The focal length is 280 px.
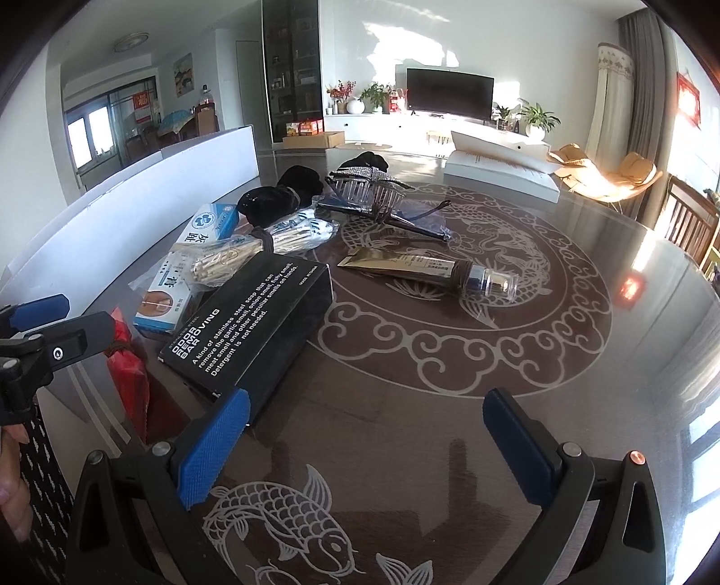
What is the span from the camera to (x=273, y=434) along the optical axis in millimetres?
123

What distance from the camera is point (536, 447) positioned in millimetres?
62

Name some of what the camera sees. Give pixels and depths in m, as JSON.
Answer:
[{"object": "black box", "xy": [251, 324], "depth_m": 0.130}, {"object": "dark table", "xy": [495, 315], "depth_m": 0.179}, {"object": "gold tube", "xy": [428, 269], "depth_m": 0.191}]

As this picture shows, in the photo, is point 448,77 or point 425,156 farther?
point 448,77

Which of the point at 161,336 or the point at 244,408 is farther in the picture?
the point at 161,336

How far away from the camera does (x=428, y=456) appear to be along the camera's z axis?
115 millimetres

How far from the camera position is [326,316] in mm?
182

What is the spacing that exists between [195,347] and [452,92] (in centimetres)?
308.8

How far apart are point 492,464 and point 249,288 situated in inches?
6.28

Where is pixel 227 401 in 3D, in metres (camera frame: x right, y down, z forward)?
(-0.050, 0.034, 0.087)

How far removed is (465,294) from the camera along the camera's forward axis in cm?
19.4

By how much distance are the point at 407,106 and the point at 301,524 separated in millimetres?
3194

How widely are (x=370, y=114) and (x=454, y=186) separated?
9.340 ft

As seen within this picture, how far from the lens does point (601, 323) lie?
0.552 feet

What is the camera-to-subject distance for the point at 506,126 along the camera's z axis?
6.879 feet

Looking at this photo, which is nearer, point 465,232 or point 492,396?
point 492,396

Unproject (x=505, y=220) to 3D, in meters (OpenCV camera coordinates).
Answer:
(0.169, -0.106, 0.290)

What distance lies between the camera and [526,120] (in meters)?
1.94
